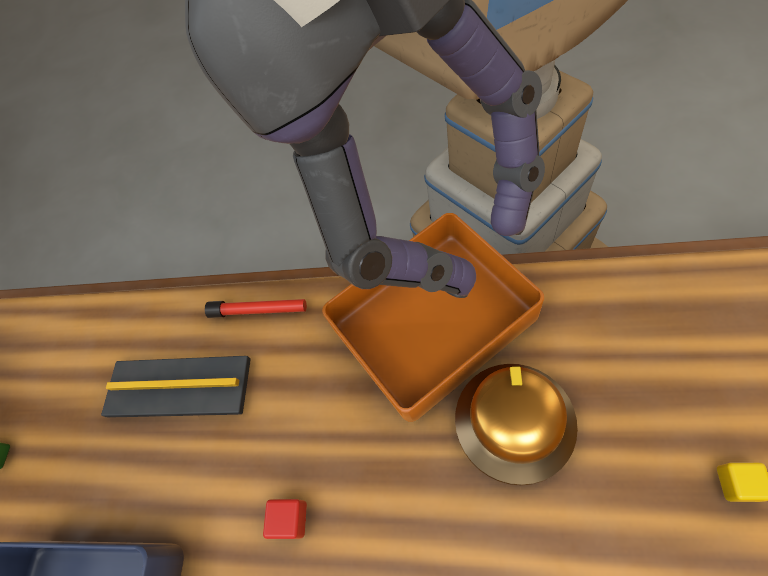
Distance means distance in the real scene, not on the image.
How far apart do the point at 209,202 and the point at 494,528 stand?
1743 millimetres

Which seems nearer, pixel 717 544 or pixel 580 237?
pixel 717 544

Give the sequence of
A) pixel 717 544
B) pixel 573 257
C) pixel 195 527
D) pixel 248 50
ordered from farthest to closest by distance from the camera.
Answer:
1. pixel 573 257
2. pixel 195 527
3. pixel 717 544
4. pixel 248 50

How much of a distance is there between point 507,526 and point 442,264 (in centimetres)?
37.7

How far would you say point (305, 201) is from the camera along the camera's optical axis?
71.70 inches

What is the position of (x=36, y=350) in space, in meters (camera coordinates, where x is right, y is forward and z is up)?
(-0.477, 0.652, -0.086)

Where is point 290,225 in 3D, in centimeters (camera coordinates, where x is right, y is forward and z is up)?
(-35.0, 178.1, 23.4)

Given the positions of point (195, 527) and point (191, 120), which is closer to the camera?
point (195, 527)

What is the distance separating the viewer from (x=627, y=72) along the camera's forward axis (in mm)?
1847

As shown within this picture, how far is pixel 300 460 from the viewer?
527 mm

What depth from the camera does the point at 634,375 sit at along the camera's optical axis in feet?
1.673

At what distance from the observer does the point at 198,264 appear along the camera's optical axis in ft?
5.805

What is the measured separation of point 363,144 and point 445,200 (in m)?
1.030

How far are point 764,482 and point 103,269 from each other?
2.018 m

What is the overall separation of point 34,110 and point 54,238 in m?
0.891

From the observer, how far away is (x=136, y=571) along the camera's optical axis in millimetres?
498

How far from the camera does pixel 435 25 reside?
15.9 centimetres

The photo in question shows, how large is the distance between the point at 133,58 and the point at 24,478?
8.139ft

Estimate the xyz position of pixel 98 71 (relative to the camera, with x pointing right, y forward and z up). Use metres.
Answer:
(-1.461, 2.431, 1.108)

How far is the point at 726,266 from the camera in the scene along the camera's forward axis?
1.795 feet

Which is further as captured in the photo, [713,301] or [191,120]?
[191,120]

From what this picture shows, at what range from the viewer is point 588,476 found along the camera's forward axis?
1.556 feet

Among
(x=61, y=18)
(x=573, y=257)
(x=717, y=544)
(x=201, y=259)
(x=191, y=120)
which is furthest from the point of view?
(x=61, y=18)
